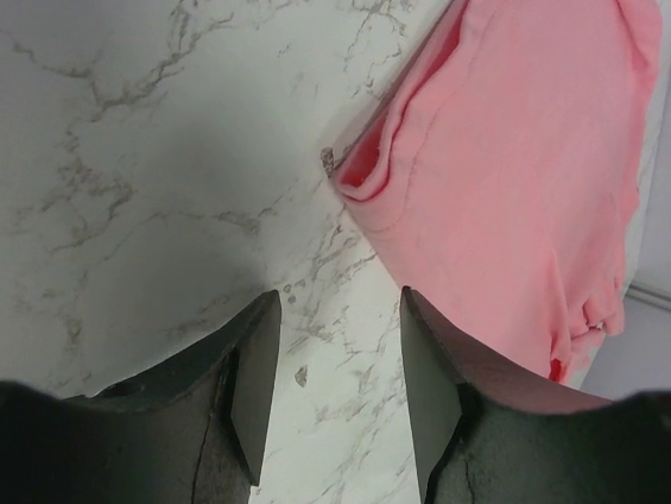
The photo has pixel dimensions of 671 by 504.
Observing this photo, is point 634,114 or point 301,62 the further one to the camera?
point 634,114

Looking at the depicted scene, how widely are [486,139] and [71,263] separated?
0.631 feet

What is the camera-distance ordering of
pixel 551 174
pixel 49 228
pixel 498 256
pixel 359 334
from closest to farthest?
1. pixel 49 228
2. pixel 359 334
3. pixel 498 256
4. pixel 551 174

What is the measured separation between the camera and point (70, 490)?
43 mm

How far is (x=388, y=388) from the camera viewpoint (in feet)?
0.798

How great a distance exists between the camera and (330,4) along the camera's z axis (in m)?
0.133

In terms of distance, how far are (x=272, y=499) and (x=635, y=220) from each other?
67.9cm

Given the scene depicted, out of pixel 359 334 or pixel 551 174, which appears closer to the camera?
pixel 359 334

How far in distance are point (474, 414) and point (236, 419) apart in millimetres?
46

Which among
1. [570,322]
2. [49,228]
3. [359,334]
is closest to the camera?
[49,228]

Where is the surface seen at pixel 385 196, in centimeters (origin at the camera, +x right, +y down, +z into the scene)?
(1.7, -1.9, 15.8)

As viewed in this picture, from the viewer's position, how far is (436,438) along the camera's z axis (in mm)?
91

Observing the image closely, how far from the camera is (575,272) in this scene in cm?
44.9

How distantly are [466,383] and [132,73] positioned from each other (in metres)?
0.092

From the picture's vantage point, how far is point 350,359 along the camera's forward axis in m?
0.206

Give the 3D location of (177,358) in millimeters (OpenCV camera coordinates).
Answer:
(-31, 21, 92)

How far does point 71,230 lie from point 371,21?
4.23 inches

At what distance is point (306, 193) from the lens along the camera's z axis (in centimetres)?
15.2

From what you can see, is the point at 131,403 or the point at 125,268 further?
the point at 125,268

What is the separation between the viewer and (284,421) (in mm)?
185

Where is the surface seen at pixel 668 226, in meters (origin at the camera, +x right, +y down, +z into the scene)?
(0.522, -0.040, 0.714)

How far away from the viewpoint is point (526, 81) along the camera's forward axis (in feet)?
0.795

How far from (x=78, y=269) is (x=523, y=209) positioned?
0.258 meters
